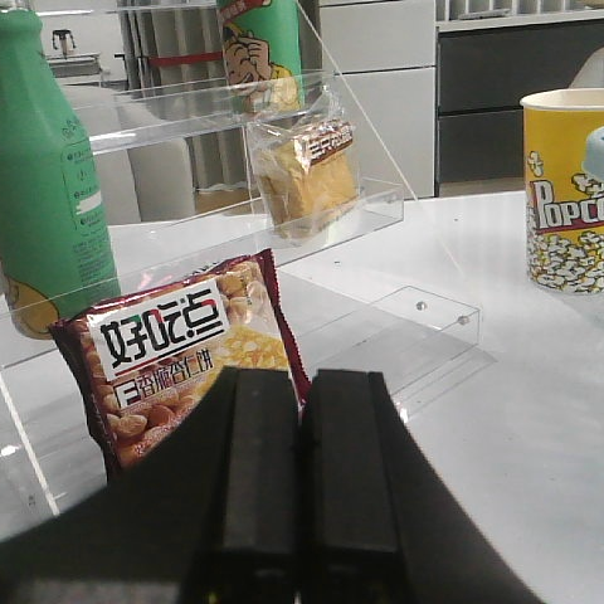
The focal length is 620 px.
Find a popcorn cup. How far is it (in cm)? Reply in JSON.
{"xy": [585, 189], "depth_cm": 54.3}
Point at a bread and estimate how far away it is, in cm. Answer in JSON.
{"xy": [305, 176], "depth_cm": 46.4}
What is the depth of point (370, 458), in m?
0.087
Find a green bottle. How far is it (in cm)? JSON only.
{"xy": [32, 176], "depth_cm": 33.3}
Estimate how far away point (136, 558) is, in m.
0.064
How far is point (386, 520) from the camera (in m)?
0.075
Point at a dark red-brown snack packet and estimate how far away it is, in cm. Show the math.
Location: (183, 365)
Endpoints: (83, 398), (285, 321)
Size in the image = √((285 − 83)² + (398 − 321)²) = 216 px
Real size ≈ 13.5 cm
Distance from the camera = focal length × real size ÷ size in the image = 620 × 13.5 ÷ 216 = 38.8 cm
